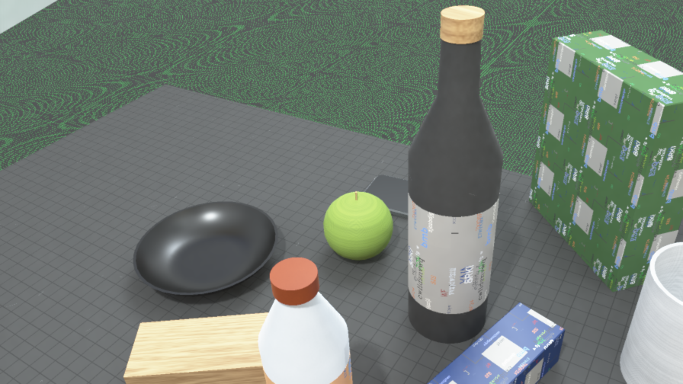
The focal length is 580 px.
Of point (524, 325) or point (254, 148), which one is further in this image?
point (254, 148)

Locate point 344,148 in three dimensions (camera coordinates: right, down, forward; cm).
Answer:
(0.4, -6.3, 85.5)

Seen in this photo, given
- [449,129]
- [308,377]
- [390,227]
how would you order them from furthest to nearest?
[390,227], [449,129], [308,377]

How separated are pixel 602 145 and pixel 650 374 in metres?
0.210

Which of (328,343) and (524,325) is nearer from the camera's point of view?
(328,343)

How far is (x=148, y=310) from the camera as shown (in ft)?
2.004

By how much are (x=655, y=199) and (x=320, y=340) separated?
1.139ft

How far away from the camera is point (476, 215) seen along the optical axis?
46.5 cm

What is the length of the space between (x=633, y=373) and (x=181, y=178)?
596 millimetres

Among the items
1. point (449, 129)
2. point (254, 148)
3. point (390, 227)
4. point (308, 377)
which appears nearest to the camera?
point (308, 377)

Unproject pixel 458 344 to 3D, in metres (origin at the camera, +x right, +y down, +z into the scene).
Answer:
(0.110, 0.143, 0.548)

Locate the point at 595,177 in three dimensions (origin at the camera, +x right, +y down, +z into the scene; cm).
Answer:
(25.2, -1.4, 57.8)

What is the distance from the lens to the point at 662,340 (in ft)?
1.469

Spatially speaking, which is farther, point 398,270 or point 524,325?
point 398,270

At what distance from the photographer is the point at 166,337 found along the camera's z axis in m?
0.525

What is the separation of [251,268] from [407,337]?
0.189 metres

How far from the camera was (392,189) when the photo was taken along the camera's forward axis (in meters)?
0.748

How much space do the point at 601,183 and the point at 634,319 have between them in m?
0.144

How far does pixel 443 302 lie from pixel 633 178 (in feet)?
0.667

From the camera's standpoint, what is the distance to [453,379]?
46.6 centimetres

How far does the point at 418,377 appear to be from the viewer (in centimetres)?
52.0

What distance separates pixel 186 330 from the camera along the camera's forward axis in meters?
0.531

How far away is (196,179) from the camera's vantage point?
0.813 meters
